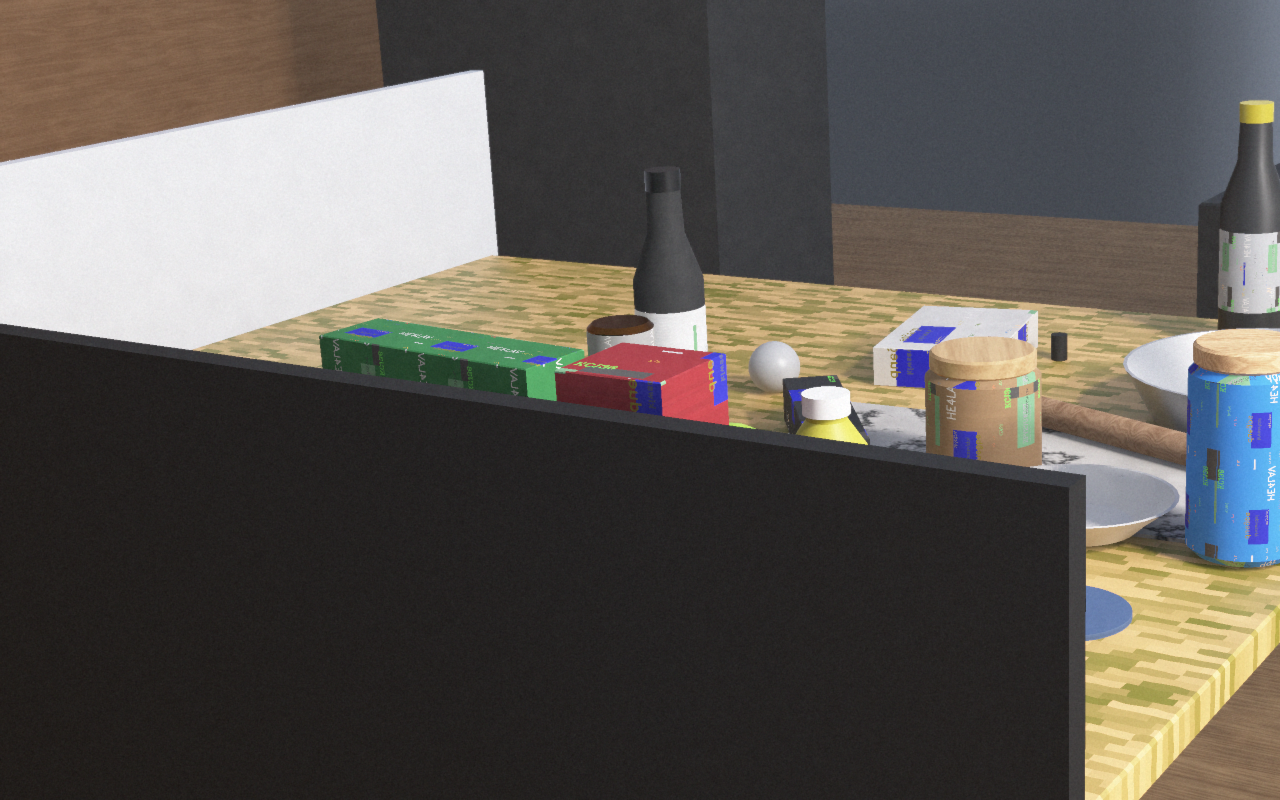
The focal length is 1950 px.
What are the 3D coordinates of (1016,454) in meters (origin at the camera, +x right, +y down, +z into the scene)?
(0.283, 0.041, 1.464)

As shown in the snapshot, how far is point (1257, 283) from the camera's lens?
1799mm

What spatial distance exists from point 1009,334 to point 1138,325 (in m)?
0.218

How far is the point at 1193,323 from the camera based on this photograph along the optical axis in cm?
194.4

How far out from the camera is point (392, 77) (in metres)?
4.049

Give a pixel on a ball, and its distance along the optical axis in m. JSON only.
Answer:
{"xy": [773, 366], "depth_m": 1.764}

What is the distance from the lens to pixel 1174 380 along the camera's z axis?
5.568 ft

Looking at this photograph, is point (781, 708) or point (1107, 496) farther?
point (1107, 496)

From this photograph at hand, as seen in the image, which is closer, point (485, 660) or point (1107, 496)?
point (485, 660)

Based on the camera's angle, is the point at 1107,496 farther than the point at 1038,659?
Yes

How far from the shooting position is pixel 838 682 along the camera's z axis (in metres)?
1.012

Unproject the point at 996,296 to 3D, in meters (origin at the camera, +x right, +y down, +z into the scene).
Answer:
(0.970, -0.282, 5.308)

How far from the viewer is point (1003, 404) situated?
1450 mm

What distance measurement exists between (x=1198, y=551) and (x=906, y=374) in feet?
1.629

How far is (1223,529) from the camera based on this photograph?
1297 mm

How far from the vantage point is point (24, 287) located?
74.90 inches

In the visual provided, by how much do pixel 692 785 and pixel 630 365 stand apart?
0.242m

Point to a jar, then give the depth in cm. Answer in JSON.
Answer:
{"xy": [984, 400], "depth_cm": 144.9}

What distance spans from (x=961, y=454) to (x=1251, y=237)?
0.491 m
